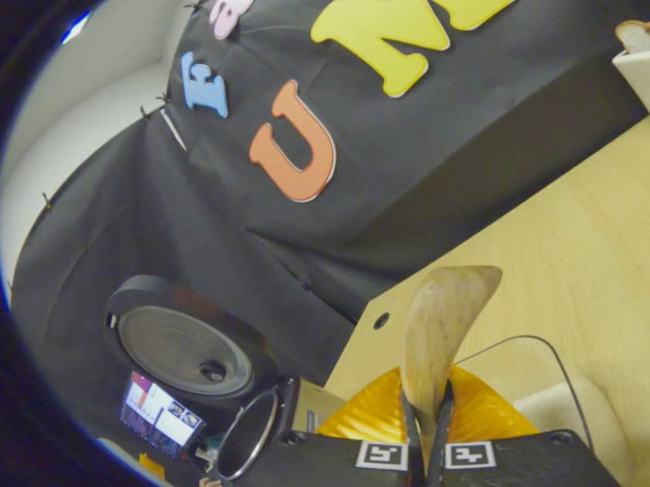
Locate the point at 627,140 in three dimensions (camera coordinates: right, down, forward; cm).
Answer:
(50.8, -23.0, 30.0)

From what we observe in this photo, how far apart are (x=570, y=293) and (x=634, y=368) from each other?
151mm

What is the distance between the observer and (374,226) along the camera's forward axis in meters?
0.760

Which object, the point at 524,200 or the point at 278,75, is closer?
the point at 524,200

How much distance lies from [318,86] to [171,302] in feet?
1.858

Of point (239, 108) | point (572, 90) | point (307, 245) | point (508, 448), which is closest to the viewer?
point (508, 448)

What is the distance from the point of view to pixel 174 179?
1073 mm

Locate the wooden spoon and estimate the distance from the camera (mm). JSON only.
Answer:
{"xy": [440, 333], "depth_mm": 95}

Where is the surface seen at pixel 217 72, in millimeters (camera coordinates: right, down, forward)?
(-391, -577, 749)

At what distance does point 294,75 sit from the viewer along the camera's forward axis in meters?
0.615

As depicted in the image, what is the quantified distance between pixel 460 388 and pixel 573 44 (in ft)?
1.872

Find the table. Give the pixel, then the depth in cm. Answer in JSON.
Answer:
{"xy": [646, 236], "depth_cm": 19.0}

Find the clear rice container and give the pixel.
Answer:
(563,411)

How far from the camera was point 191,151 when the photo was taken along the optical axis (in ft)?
3.365

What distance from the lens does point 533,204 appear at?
0.474m

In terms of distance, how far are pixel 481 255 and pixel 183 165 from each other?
43.74 inches

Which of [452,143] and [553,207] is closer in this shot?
[553,207]

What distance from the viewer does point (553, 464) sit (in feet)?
0.126

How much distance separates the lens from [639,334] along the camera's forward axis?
13.9 cm

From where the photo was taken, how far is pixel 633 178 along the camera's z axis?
25.3 centimetres
